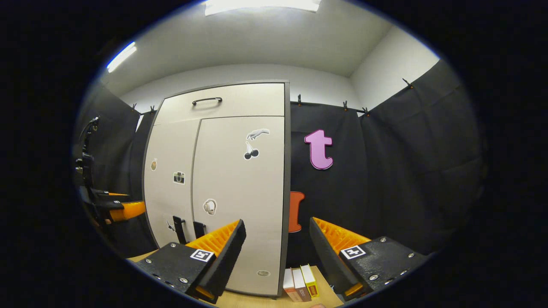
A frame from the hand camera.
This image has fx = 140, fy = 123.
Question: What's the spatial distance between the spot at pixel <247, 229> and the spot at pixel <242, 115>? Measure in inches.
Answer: 14 in

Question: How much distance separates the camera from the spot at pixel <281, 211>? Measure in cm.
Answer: 31 cm

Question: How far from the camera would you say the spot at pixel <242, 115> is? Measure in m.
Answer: 0.37 m

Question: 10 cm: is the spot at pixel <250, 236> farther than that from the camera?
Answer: yes

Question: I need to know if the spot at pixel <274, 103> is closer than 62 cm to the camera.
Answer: yes

